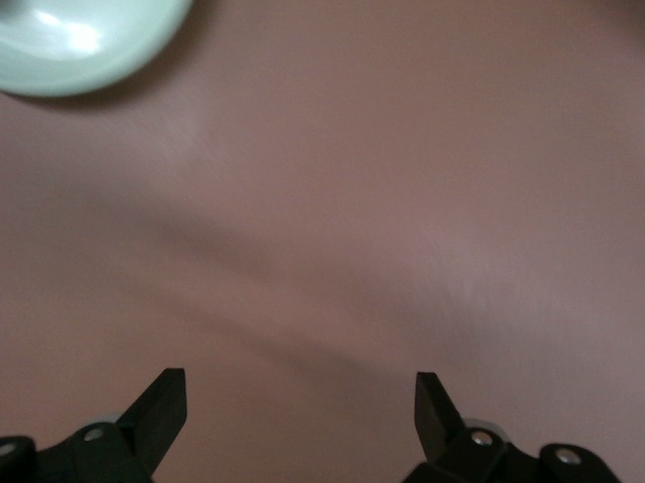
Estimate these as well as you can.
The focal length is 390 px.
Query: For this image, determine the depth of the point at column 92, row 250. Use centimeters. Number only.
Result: 27.3
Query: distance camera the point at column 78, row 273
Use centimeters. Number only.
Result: 27.4
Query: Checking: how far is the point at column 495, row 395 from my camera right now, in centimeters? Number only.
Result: 31.4
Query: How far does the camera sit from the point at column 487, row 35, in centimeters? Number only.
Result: 27.9
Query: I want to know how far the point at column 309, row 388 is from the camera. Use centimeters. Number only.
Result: 29.9
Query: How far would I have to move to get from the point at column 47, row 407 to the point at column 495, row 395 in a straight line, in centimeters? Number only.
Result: 34.2
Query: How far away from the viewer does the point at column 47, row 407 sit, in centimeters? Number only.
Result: 28.3
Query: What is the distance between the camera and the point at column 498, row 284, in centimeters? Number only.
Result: 30.2
